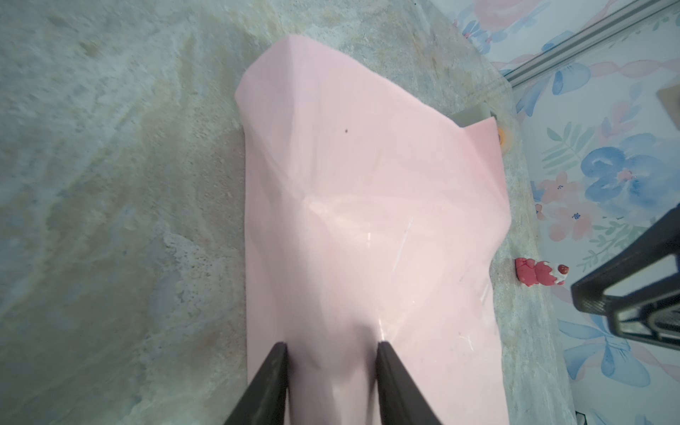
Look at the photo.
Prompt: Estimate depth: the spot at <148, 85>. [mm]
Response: The camera is 127 millimetres from the spot at <148, 85>.

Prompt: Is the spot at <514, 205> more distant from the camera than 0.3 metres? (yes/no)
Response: yes

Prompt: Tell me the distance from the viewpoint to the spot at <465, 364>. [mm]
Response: The camera is 144 millimetres from the spot at <465, 364>.

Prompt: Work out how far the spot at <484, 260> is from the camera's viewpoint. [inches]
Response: About 6.1 inches.

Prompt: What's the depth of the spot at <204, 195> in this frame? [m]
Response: 0.134 metres from the camera.

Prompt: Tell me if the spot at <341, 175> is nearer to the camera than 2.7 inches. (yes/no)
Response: no

